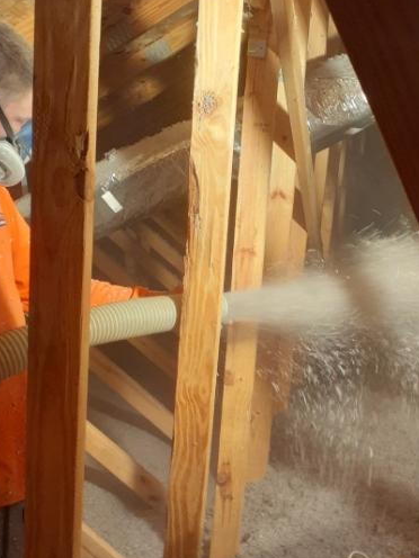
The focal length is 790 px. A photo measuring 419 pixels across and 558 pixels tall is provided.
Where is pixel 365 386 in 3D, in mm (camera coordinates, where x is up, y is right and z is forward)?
(-482, 700, 3494)

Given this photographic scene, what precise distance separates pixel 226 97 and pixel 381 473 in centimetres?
203

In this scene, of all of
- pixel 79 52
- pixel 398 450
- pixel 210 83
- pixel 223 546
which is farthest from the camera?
pixel 398 450

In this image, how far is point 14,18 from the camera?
2.12m

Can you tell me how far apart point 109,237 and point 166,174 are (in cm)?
169

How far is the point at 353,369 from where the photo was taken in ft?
10.9

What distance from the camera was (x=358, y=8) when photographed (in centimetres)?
54

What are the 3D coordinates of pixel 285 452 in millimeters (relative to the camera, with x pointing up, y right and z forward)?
(-786, 342, 3510)

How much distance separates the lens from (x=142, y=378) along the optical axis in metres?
4.68

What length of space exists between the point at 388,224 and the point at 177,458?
2531 mm

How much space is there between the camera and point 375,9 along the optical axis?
53 centimetres

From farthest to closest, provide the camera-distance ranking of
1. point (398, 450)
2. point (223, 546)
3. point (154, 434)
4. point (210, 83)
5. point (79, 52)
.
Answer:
point (154, 434), point (398, 450), point (223, 546), point (210, 83), point (79, 52)

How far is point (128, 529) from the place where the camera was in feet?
10.7

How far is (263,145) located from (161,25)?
0.63m

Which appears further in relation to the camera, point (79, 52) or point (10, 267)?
point (10, 267)

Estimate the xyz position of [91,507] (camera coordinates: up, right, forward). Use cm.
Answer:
(-99, -51, 337)

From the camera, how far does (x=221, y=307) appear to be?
193cm

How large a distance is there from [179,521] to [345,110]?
1463 millimetres

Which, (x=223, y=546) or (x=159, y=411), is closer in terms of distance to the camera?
(x=223, y=546)

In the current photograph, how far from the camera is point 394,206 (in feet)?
14.4

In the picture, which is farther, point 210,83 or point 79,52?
point 210,83

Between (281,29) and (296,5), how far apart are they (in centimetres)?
35

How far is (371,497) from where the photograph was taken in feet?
10.4
